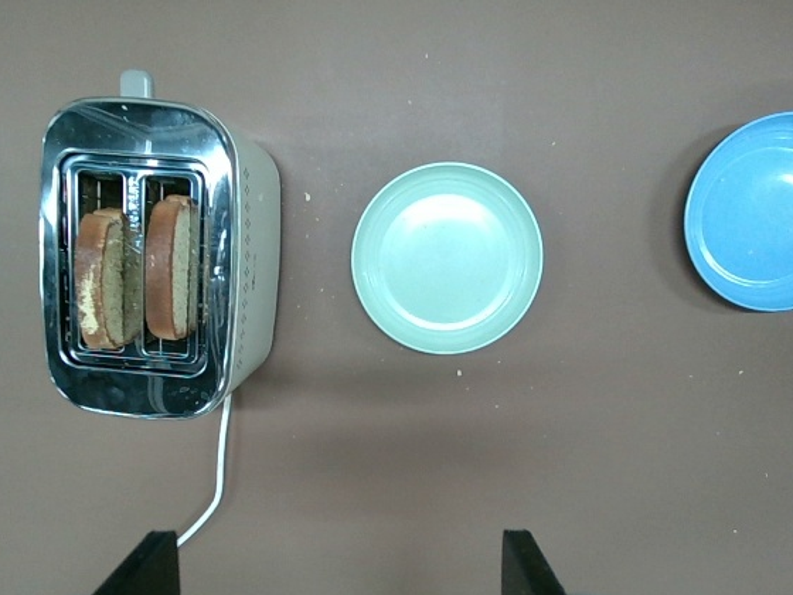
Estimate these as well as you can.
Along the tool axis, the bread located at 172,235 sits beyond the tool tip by 22 centimeters.
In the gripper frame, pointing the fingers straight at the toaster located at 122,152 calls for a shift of 18 centimeters left and 18 centimeters up.
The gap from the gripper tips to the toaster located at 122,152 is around 36 centimeters.
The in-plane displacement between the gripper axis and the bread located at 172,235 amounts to 13 centimeters left and 11 centimeters up.
